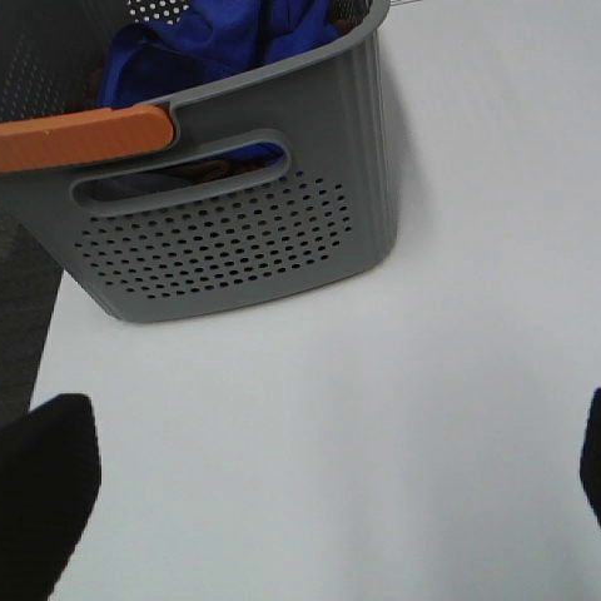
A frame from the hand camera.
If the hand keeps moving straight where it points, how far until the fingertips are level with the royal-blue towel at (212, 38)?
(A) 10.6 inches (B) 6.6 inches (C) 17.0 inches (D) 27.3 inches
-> (C) 17.0 inches
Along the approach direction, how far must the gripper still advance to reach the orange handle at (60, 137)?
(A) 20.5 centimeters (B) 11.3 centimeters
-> (A) 20.5 centimeters
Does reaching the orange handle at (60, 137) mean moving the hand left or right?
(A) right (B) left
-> (B) left
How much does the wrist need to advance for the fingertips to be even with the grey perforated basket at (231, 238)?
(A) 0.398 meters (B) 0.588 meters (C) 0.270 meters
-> (C) 0.270 meters
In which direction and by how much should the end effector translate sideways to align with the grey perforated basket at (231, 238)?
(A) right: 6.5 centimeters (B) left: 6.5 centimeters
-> (B) left: 6.5 centimeters
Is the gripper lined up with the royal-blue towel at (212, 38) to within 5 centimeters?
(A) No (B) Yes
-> (A) No
